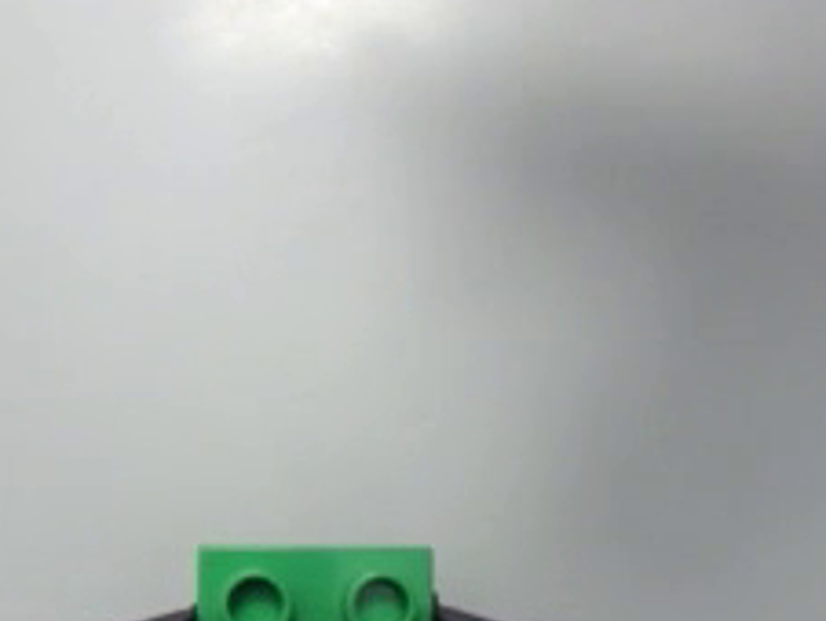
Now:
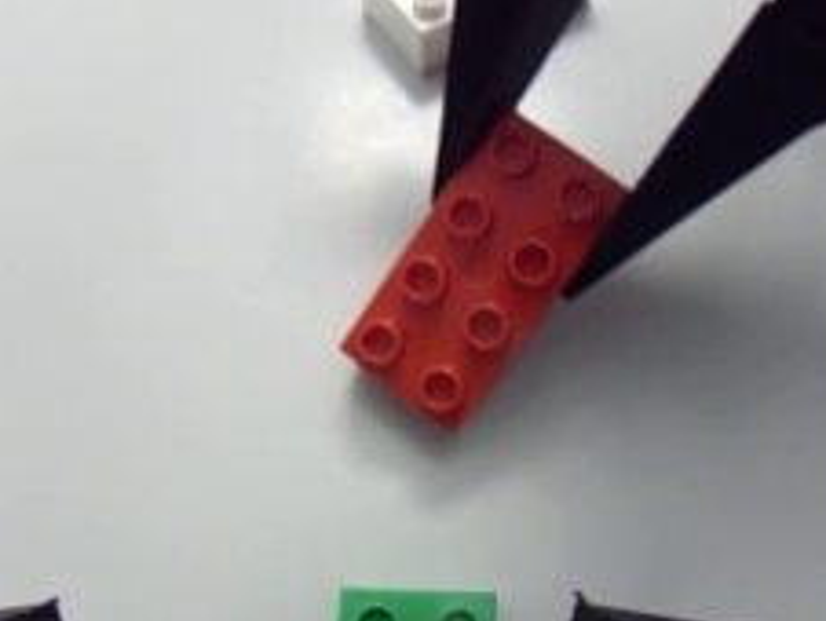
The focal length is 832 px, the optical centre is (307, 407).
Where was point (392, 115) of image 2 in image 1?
out of view
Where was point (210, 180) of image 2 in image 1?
out of view
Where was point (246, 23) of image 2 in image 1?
out of view
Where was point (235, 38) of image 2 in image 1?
out of view
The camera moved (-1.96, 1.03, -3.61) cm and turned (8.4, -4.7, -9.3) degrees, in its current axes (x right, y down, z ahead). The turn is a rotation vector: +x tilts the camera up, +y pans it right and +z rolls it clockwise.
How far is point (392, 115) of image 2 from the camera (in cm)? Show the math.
Same point in image 1: out of view, so can't triangulate
Depth by eye: about 21.4 cm
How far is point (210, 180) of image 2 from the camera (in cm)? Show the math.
Same point in image 1: out of view, so can't triangulate
Depth by eye: about 21.3 cm
